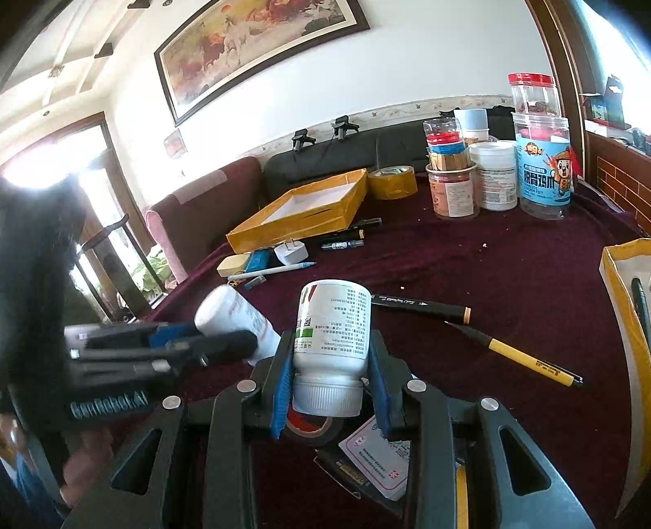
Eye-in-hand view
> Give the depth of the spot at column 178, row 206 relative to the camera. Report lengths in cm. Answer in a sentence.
The spot at column 178, row 206 is at a depth of 118.7 centimetres.
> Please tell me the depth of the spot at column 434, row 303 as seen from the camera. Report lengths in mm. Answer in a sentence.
In camera coordinates, the spot at column 434, row 303 has a depth of 213 millimetres.
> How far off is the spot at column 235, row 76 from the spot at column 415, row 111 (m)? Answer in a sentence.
Measured point to point, the spot at column 415, row 111 and the spot at column 235, row 76 are 1.346 metres apart.
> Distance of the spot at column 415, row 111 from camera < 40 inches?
No
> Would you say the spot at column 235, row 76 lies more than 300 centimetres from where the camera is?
No
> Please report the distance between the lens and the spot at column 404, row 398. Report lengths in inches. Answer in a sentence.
The range from the camera to the spot at column 404, row 398 is 2.8 inches.
